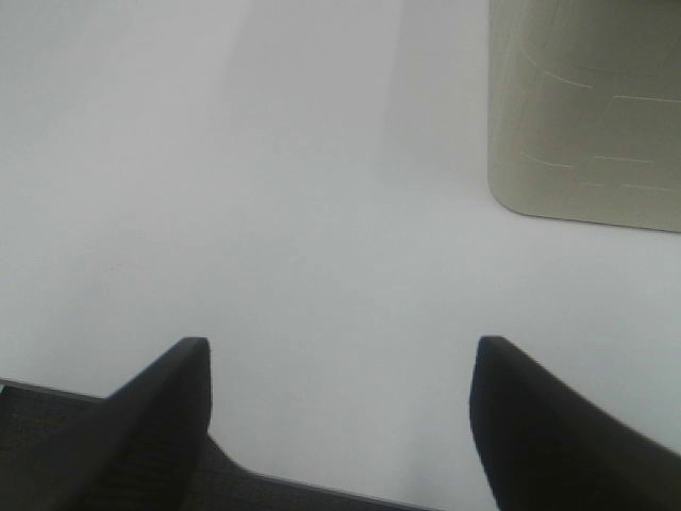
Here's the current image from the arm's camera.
[request] quick check: the spot at pixel column 249, row 306 or the beige bin at column 585, row 106 closer to cam? Reply in plain English.
[reply] Should be the beige bin at column 585, row 106.
[request] Find the real distance, not the image one, between the spot at pixel column 242, row 296 and the beige bin at column 585, row 106. Give it in mm. Reply in plain English.
[reply] Around 241 millimetres, point to point.
[request] Which has the larger distance to the camera, the spot at pixel column 159, row 95 or the spot at pixel column 620, row 244? Reply in plain English.
[reply] The spot at pixel column 159, row 95 is more distant.
